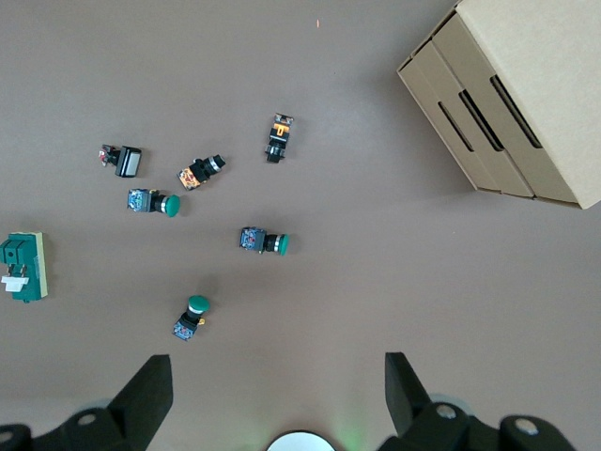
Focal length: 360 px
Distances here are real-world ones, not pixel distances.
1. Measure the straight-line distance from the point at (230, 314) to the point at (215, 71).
Just about 42.2 cm.
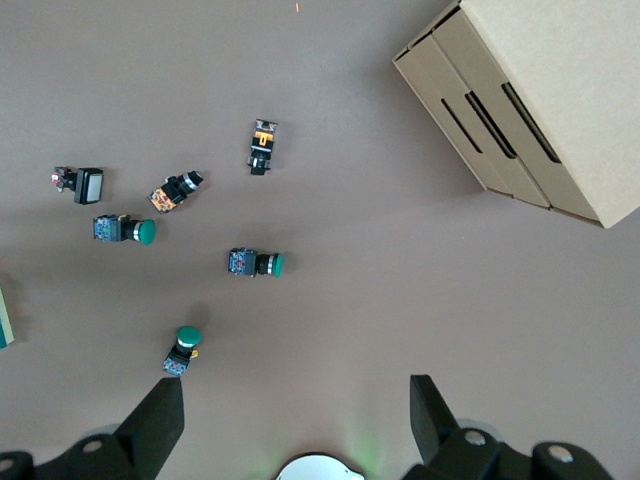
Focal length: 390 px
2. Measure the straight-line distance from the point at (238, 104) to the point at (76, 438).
Just about 65.2 cm.
